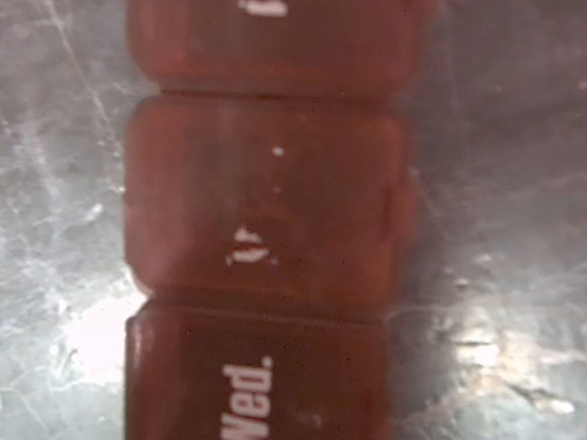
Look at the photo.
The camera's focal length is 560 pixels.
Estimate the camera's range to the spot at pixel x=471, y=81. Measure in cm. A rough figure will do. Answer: 10 cm
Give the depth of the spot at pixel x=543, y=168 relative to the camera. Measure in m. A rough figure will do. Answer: 0.10 m
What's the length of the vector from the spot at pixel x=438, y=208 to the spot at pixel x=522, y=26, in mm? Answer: 30 mm
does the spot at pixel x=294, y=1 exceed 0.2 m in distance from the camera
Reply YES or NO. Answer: NO
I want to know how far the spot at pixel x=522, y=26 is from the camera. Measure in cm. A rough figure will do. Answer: 9 cm
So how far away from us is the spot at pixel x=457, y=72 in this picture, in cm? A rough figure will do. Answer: 10 cm
